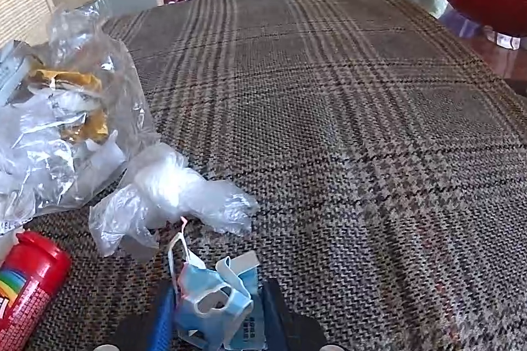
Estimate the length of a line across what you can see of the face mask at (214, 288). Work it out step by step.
Actual size ≈ 2.9 cm
Endpoints: (175, 291), (257, 285)
Size in pixels = √((257 - 175)² + (291 - 285)²) = 82 px
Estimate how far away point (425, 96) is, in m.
0.193
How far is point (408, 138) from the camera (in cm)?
17.0
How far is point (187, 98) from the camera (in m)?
0.237
